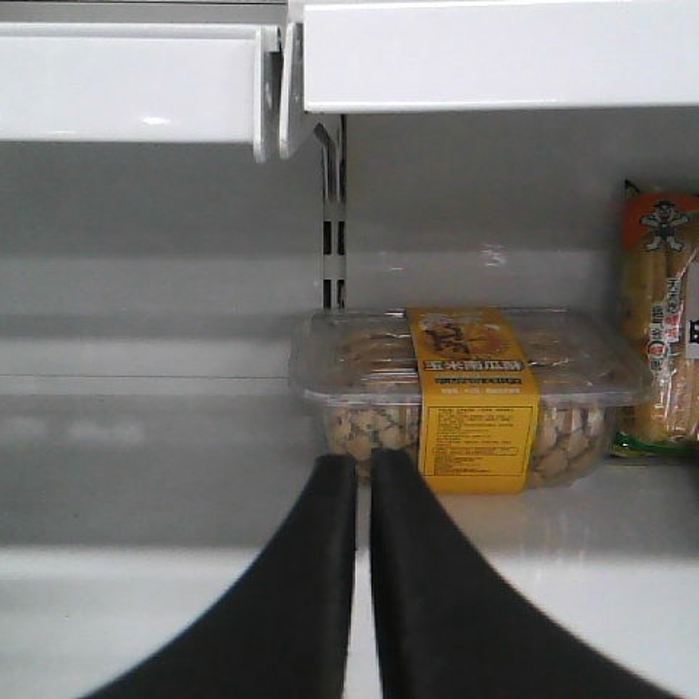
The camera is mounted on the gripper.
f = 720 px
<question>How much space is there between your fingertips and the yellow label at (468, 392)?</question>
<answer>33.9 cm.</answer>
